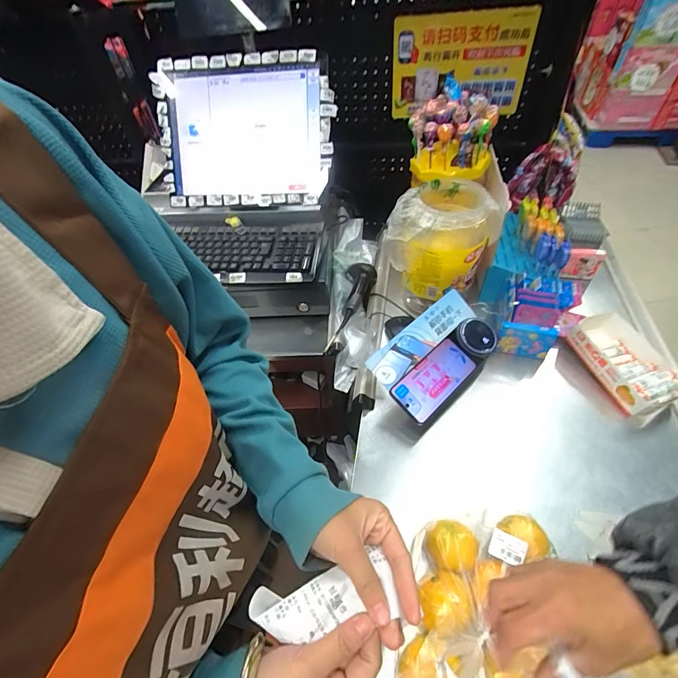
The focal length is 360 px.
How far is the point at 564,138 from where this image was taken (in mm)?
868

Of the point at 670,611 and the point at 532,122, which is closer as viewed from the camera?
the point at 670,611

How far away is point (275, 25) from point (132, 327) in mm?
817

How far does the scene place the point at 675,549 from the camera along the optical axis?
0.823 feet

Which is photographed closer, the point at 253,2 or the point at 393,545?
the point at 393,545

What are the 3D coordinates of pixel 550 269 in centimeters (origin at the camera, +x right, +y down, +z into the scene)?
(42.6, -14.0, 72.1)

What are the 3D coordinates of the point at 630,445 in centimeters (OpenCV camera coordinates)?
(44.7, 16.4, 54.8)

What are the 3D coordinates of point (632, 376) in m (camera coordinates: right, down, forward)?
(0.478, 0.061, 0.583)

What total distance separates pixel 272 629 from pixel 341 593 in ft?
0.18

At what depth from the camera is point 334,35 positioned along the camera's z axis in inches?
34.92

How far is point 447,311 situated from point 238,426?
452 millimetres

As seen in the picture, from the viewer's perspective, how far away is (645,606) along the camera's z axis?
9.90 inches

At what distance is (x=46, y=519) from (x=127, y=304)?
0.12 m

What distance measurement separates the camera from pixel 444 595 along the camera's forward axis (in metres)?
0.40

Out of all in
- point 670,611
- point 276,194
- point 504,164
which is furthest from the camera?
point 504,164

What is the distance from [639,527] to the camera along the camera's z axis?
286 mm

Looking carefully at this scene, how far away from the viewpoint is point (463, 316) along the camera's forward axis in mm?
657

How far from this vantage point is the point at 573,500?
0.51 m

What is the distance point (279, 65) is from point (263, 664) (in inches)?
35.11

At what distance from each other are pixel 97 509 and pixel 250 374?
203mm

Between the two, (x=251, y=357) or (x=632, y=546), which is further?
(x=251, y=357)

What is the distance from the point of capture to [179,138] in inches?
28.86

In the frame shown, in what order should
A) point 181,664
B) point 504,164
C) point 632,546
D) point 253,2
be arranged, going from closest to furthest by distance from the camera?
point 181,664, point 632,546, point 504,164, point 253,2
